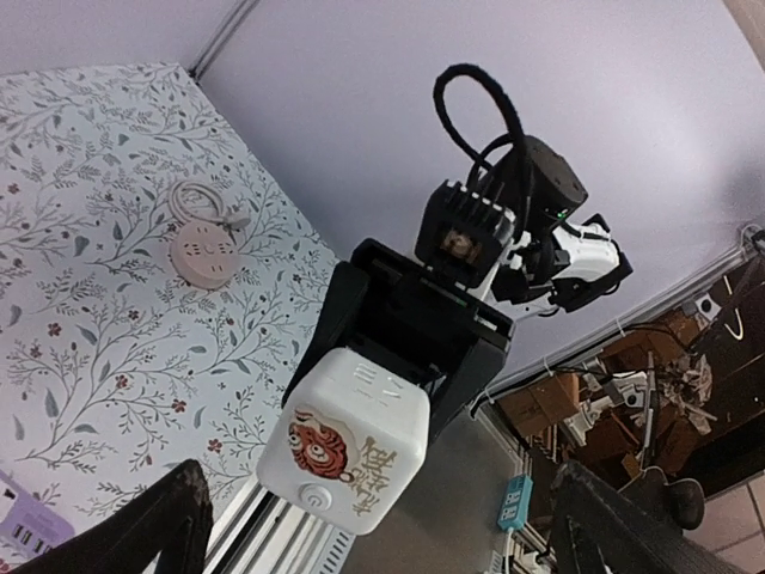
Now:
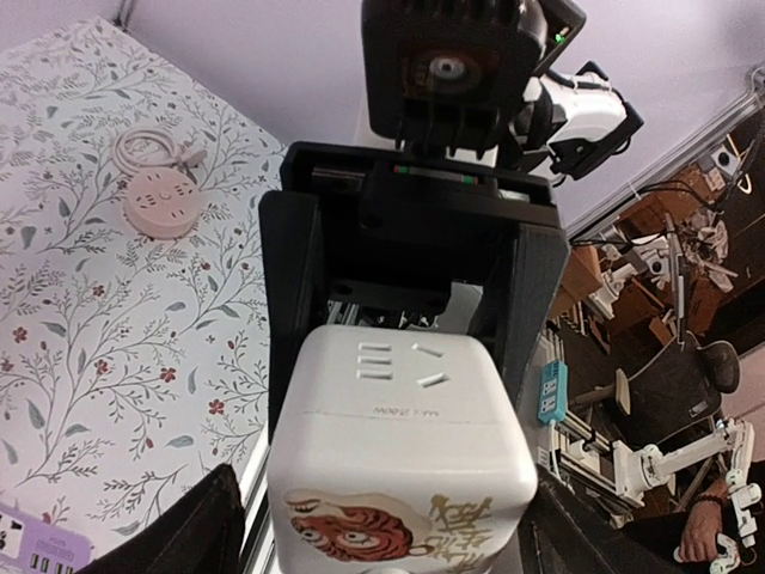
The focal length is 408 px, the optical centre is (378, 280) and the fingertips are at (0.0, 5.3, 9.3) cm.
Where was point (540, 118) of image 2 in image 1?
[545, 262]
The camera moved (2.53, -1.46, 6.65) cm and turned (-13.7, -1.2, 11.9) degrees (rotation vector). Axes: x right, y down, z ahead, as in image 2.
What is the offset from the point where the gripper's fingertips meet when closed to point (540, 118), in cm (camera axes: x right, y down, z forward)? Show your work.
Same point in image 1: (545, 262)
Lens distortion: too large to triangulate
Depth ~ 23.2 cm
Right of the camera ~ 10.3 cm
Down from the camera ~ -10.3 cm
Offset = (right, down, depth) - fingertips = (10.3, -10.3, 23.2) - (0.0, 5.3, 9.3) = (10.3, -15.6, 13.9) cm
If I closed now, would that point be between the fingertips? no
